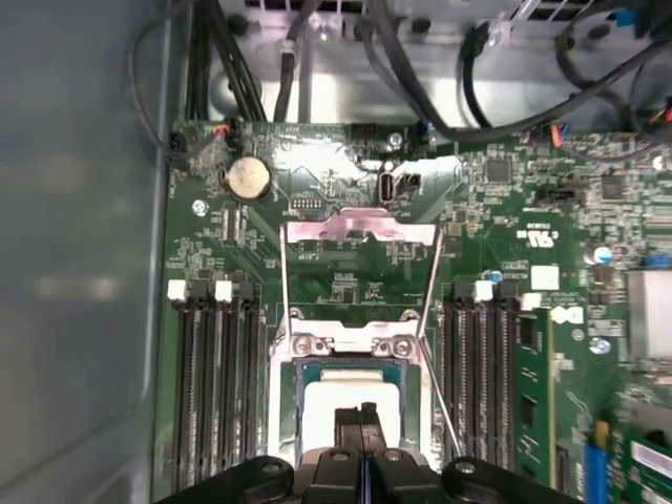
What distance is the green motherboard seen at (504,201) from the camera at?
The camera is 206 mm from the green motherboard seen at (504,201).
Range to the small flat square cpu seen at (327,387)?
That's 187 mm.
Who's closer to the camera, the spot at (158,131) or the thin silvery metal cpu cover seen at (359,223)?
Closer: the thin silvery metal cpu cover seen at (359,223)
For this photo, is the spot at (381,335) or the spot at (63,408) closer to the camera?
Looks like the spot at (63,408).
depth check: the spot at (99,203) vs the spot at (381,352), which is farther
The farther one is the spot at (381,352).
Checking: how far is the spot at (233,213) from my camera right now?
202 mm or so.
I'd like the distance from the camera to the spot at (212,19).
Close to 214 mm.
